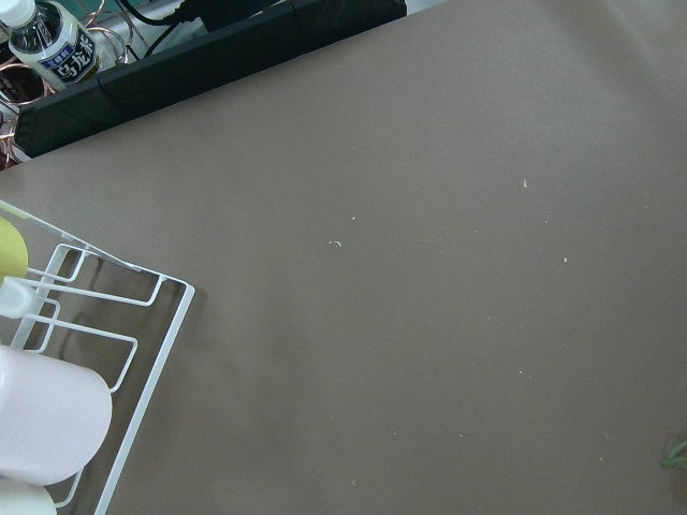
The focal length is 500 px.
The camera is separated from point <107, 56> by 48 centimeters.
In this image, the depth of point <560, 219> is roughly 40 centimeters.
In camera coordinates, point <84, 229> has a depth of 45 centimeters.
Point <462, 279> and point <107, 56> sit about 39 centimeters from each other.
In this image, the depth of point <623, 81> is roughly 43 centimeters.
